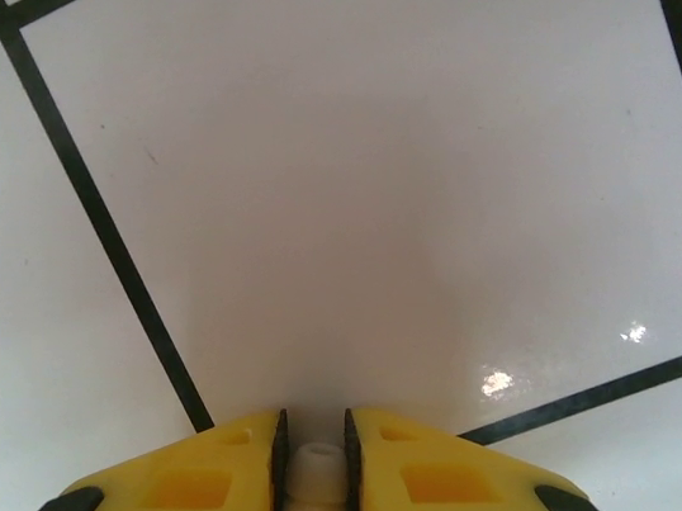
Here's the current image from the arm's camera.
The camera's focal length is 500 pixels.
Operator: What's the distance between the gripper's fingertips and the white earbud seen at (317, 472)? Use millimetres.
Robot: 8 mm.
